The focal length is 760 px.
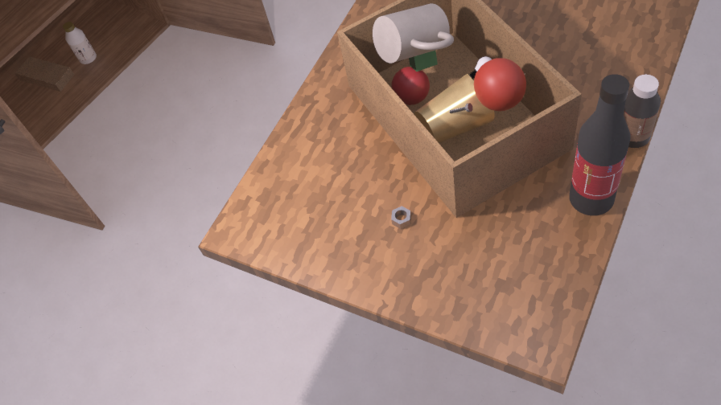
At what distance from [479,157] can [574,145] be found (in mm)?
199

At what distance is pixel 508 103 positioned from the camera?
101.7 cm

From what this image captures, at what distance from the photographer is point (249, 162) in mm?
2038

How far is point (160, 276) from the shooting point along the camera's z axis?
188.4cm

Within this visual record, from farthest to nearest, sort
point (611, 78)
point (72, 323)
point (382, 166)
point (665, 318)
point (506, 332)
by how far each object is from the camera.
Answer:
point (72, 323)
point (665, 318)
point (382, 166)
point (506, 332)
point (611, 78)

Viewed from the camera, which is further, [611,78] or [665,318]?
[665,318]

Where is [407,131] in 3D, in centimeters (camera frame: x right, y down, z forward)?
(6.5, -9.8, 105.1)

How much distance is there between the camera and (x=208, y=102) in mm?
2177

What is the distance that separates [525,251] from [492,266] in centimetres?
4.8

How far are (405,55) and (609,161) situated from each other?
12.47 inches

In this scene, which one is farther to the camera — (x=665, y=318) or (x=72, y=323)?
(x=72, y=323)

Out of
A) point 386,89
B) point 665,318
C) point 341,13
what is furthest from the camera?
point 341,13

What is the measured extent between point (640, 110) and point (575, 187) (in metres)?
0.136

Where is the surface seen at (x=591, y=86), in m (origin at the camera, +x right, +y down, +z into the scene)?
(0.347, -0.174, 1.146)

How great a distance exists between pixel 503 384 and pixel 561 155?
701 mm

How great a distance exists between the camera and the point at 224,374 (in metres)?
1.720

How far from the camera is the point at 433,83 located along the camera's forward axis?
1.188 meters

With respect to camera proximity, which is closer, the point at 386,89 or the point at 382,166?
the point at 386,89

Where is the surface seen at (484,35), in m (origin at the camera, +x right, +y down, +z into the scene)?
(0.185, -0.250, 1.144)

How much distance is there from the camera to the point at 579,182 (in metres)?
0.984

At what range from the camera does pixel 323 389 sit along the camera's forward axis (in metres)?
1.669

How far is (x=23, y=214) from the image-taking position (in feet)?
6.719

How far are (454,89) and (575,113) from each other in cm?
17.2
